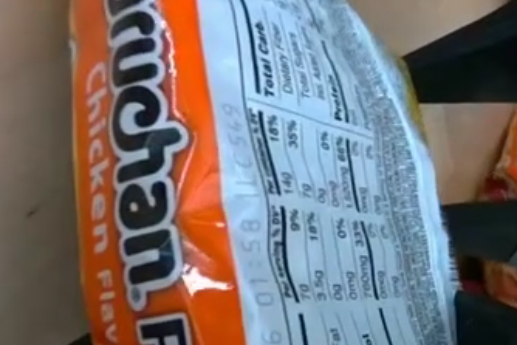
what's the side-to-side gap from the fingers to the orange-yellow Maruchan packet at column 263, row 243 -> I'd say 0.4 in to the left.
